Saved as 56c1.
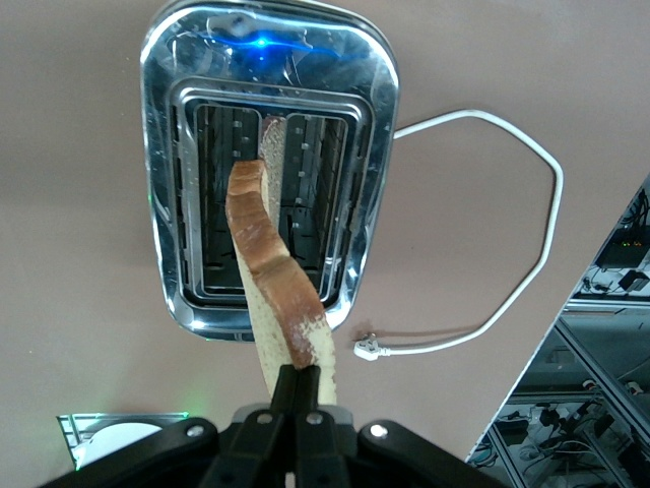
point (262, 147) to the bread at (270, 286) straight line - 0.114 metres
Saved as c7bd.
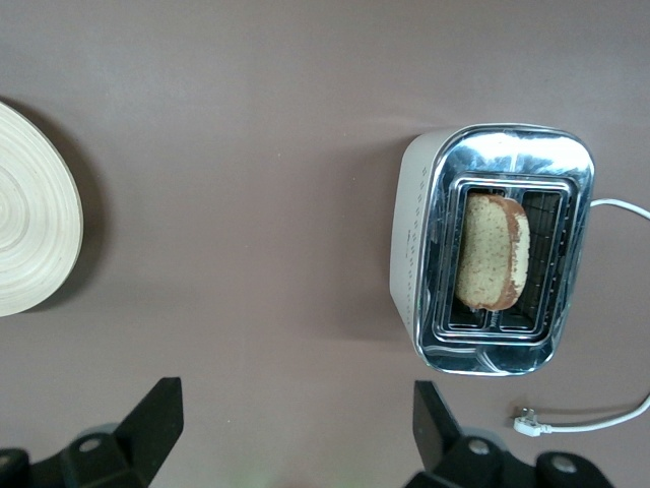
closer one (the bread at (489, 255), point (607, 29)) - The bread at (489, 255)
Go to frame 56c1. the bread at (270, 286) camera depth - 0.156 metres
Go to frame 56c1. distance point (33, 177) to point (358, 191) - 0.359 metres
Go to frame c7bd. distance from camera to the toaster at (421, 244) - 0.375 metres
